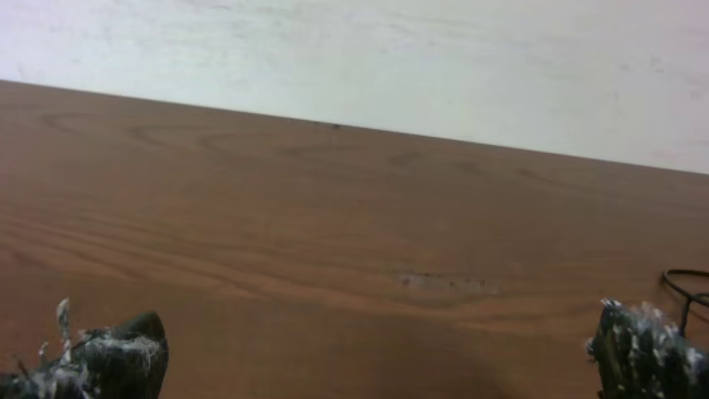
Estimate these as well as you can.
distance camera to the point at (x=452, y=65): 544 mm
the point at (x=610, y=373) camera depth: 87 mm
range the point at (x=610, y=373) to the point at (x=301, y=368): 220 mm
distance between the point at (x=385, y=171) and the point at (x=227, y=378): 298 mm
